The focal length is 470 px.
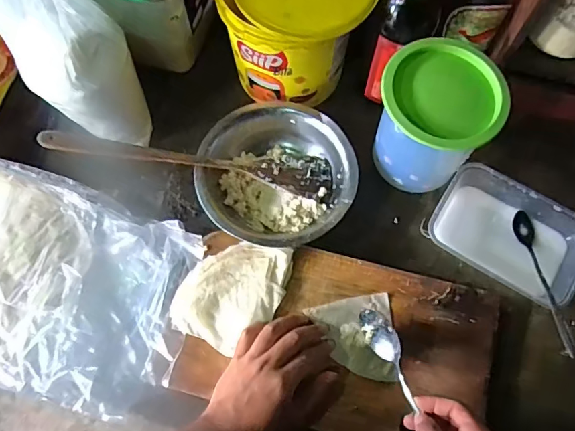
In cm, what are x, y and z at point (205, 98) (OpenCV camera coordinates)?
(-11.4, -16.3, 65.4)

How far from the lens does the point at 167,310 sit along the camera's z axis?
527 millimetres

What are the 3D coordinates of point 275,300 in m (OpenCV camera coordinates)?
(-0.013, 0.095, 0.530)

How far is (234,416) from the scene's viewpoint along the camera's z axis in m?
0.46

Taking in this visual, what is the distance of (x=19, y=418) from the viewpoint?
126.6cm

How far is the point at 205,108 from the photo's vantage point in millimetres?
658

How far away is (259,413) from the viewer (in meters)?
0.45

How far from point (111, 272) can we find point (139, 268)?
0.111 feet

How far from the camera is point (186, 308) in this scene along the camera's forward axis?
0.52 metres

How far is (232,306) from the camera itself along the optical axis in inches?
20.84

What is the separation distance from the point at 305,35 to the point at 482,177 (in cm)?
27.7

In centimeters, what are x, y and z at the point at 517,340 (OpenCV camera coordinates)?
(26.3, 14.3, 53.8)

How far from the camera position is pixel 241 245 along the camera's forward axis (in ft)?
1.78

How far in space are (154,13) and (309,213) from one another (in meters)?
0.30

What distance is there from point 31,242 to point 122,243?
10.6 centimetres

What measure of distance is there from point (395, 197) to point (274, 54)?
22.7cm

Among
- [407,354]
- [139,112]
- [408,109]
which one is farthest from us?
[139,112]

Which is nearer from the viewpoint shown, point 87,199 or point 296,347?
point 296,347

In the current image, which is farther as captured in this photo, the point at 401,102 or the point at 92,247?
the point at 92,247

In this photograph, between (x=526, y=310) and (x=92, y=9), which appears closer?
(x=92, y=9)

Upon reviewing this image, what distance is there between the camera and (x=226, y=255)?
0.54 meters

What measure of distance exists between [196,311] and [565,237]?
0.44m

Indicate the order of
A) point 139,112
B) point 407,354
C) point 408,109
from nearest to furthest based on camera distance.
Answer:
point 408,109 → point 407,354 → point 139,112
